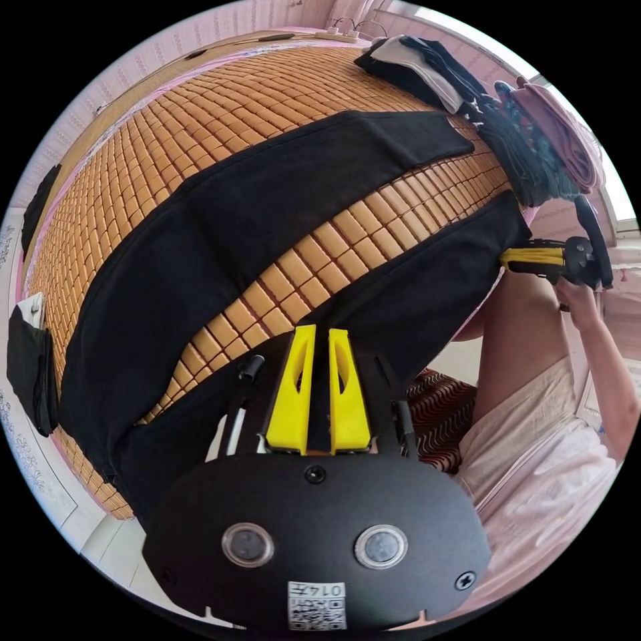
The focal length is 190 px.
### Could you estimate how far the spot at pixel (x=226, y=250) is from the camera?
approximately 185 mm

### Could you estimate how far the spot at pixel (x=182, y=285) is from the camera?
approximately 178 mm

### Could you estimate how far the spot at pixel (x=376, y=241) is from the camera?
approximately 204 mm

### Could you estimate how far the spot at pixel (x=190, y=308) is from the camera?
approximately 182 mm

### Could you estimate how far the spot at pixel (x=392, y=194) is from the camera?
approximately 202 mm

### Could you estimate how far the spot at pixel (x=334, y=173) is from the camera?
approximately 190 mm

